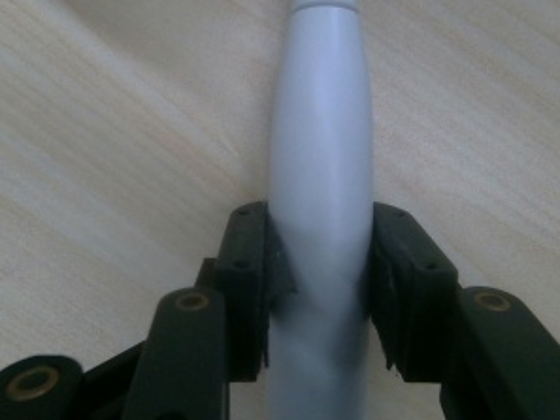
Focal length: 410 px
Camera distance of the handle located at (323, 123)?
Approximately 8.3cm.
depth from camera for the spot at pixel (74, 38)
Approximately 10.7cm.
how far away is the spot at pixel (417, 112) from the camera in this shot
Approximately 11.1cm.
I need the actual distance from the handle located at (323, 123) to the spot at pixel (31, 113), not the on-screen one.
Approximately 8.0cm.
